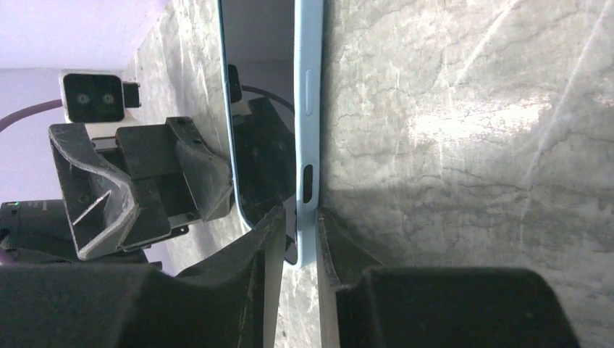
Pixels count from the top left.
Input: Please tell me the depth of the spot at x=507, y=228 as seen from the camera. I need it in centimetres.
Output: 8.4 cm
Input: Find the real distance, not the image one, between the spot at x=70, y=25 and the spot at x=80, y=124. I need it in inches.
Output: 7.3 in
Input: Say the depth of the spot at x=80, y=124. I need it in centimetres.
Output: 23.6 cm
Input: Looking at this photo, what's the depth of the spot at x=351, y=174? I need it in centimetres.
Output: 13.0 cm
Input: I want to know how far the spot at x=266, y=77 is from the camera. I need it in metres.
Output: 0.148 m
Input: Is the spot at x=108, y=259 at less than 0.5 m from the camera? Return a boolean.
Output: true
